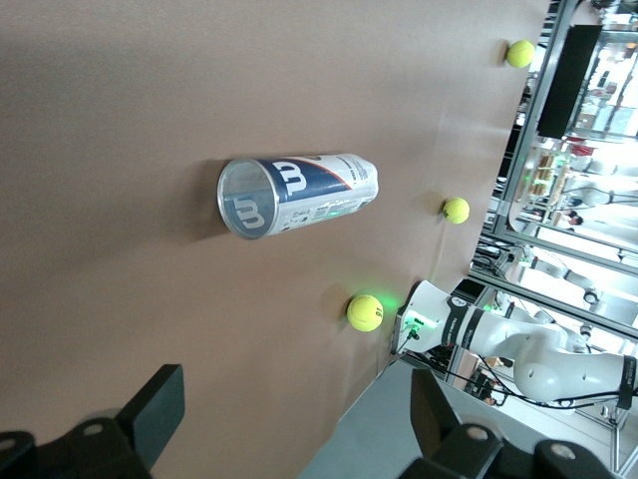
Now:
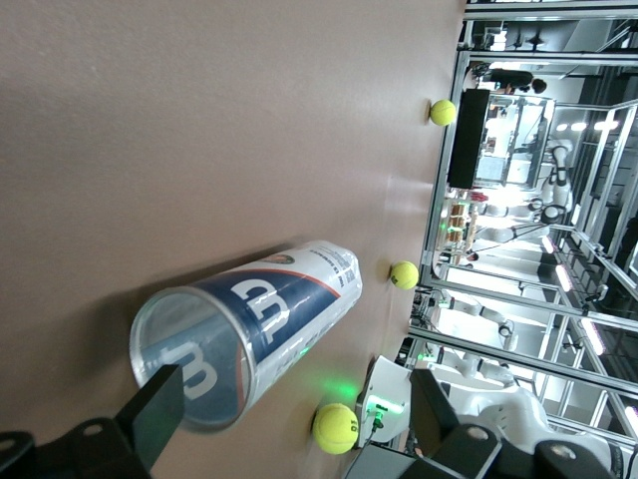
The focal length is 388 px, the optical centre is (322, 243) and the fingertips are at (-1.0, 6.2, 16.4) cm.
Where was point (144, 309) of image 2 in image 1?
[225, 170]
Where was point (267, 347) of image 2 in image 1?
[287, 197]
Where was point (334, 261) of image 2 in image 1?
[353, 166]
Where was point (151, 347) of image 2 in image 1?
[229, 195]
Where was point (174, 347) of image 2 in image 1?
[242, 199]
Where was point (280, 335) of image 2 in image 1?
[298, 194]
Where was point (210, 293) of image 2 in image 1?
[261, 164]
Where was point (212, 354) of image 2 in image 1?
[263, 209]
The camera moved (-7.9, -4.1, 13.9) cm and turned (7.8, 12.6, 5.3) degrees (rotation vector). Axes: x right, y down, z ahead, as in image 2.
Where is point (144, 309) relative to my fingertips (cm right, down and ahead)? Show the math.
Match in image 1: (225, 170)
Lens distortion: small
With the camera's turn undone = (225, 170) rotated by (-7.8, -12.6, -5.3) degrees = (125, 234)
Shift in y = 234 - 309 = -75 px
Pixels from centre = 234 - 243 = -9 px
Depth = (focal length * move down - pixels from centre * move ahead) / shift = (388 * (-4.1) - (-9) * 13.9) / (-75) = (-1590.8 - (-125.1)) / (-75) = -1465.7 / (-75) = 19.5 cm
Right of the camera = (x - centre x) * depth / focal length = (144 - 322) * 19.5 / 388 = -8.9 cm
Down from the camera = (y - centre y) * depth / focal length = (309 - 243) * 19.5 / 388 = 3.3 cm
From the fingertips = (right, down, depth) - fingertips = (-8.9, 3.3, 19.5) - (-1.0, 6.2, 16.4) = (-7.9, -2.9, 3.1) cm
Is that point where the fingertips would close? no
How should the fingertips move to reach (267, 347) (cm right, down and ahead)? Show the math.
Match in image 1: (287, 197)
Lens distortion: small
With the camera's turn undone = (287, 197) rotated by (-7.8, -12.6, -5.3) degrees = (196, 257)
Shift in y = 257 - 347 = -90 px
Pixels from centre = 257 - 243 = 14 px
Depth = (focal length * move down - pixels from centre * move ahead) / shift = (388 * (-4.1) - 14 * 13.9) / (-90) = (-1590.8 - 194.6) / (-90) = -1785.4 / (-90) = 19.8 cm
Right of the camera = (x - centre x) * depth / focal length = (267 - 322) * 19.8 / 388 = -2.8 cm
Down from the camera = (y - centre y) * depth / focal length = (347 - 243) * 19.8 / 388 = 5.3 cm
From the fingertips = (right, down, depth) - fingertips = (-2.8, 5.3, 19.8) - (-1.0, 6.2, 16.4) = (-1.8, -0.9, 3.4) cm
Is that point where the fingertips would close? no
